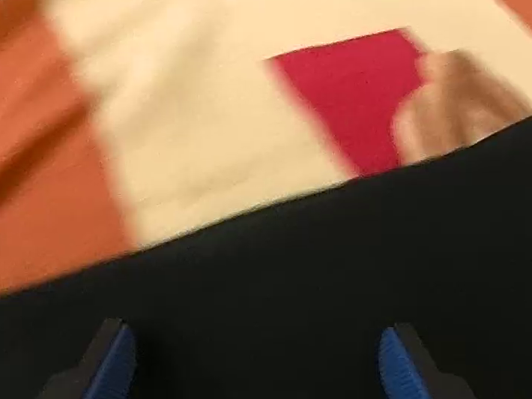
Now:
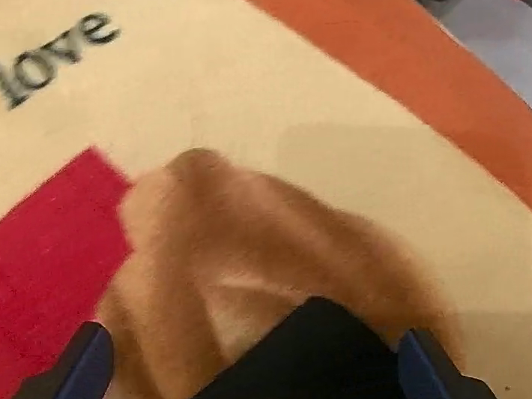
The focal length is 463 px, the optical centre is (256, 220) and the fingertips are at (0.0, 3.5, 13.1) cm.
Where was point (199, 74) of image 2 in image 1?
[463, 19]
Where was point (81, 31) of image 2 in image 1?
out of view
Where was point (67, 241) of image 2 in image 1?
[387, 64]
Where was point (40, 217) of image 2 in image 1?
[370, 48]
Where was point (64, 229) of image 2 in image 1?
[385, 58]
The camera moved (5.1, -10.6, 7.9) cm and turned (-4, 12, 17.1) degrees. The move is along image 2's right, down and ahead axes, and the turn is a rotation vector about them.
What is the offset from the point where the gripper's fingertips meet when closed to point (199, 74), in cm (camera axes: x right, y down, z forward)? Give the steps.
Match in image 1: (463, 19)
Lens distortion: too large to triangulate
Depth: about 16.4 cm
Right of the camera: about -2.1 cm
Down from the camera: about -5.4 cm
From the fingertips = (right, down, depth) - fingertips = (-2.1, -5.4, 16.4) - (0.0, 3.5, 13.1) = (-2.1, -8.9, 3.3) cm
Between the fingers? no
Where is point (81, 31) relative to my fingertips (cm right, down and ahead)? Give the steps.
Match in image 1: out of view, so can't triangulate
Depth: about 16.3 cm
Right of the camera: about -6.9 cm
Down from the camera: about -7.4 cm
From the fingertips = (right, down, depth) - fingertips = (-6.9, -7.4, 16.3) - (0.0, 3.5, 13.1) = (-6.9, -10.9, 3.2) cm
Between the fingers? no
